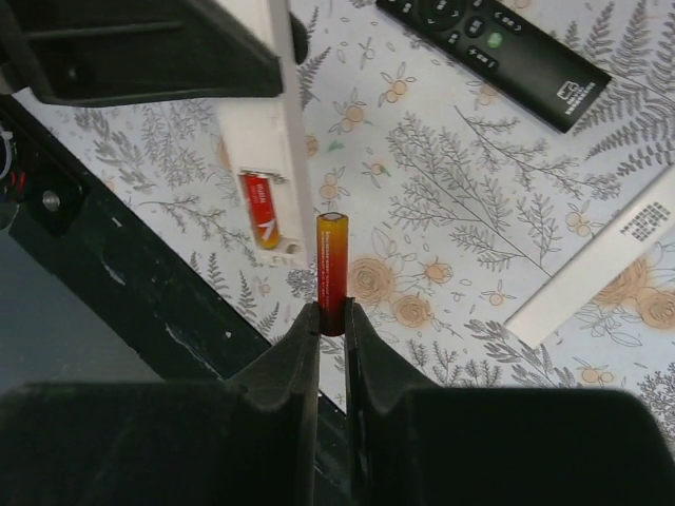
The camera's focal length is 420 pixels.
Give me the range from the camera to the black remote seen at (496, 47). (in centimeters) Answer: approximately 25.5 centimeters
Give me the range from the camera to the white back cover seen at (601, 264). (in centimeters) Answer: approximately 28.0 centimeters
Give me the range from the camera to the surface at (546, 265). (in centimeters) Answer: approximately 29.3 centimeters
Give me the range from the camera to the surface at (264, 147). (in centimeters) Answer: approximately 16.8 centimeters
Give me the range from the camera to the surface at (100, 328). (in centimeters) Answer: approximately 42.7 centimeters
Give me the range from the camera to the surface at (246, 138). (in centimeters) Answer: approximately 16.7 centimeters
